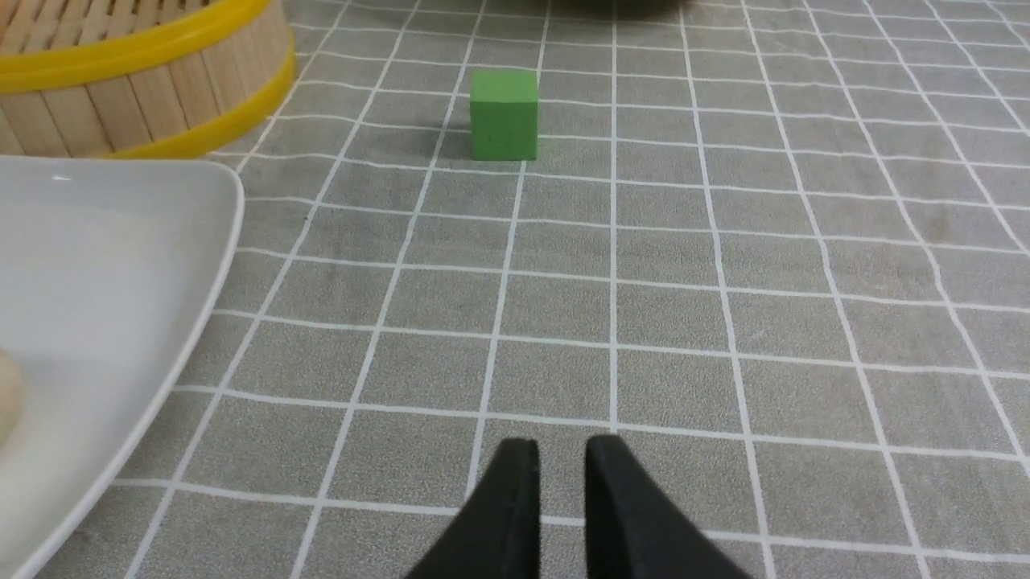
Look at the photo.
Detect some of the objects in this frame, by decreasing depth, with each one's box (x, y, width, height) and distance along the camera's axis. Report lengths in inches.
- green cube: [470, 70, 68, 91]; 14.5 in
- bamboo basket: [0, 0, 295, 158]; 13.3 in
- white plate: [0, 157, 244, 422]; 12.0 in
- beige round object: [0, 349, 25, 98]; 9.1 in

